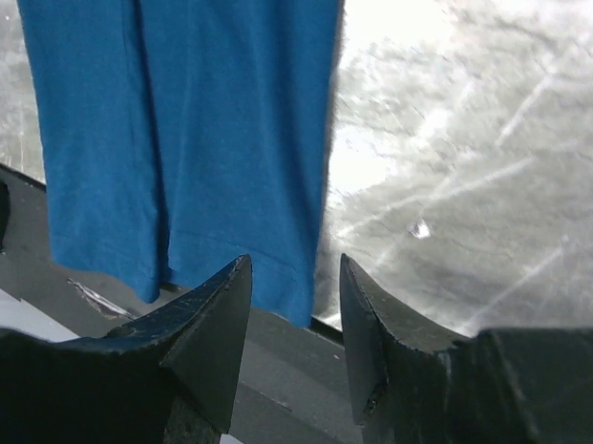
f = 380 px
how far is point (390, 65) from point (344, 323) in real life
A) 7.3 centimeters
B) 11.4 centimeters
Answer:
B
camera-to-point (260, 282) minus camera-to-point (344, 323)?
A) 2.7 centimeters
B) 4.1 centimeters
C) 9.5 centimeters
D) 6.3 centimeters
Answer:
C
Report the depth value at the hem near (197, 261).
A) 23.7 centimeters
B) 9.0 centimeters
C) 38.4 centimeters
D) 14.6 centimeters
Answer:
A
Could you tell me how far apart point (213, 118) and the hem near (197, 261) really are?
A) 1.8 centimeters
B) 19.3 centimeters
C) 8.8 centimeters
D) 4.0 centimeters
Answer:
C
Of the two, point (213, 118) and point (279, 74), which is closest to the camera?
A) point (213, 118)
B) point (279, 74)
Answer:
B
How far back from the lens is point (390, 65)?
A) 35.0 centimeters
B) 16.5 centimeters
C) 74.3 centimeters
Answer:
B
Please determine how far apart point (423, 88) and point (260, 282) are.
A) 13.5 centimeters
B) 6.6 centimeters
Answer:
A
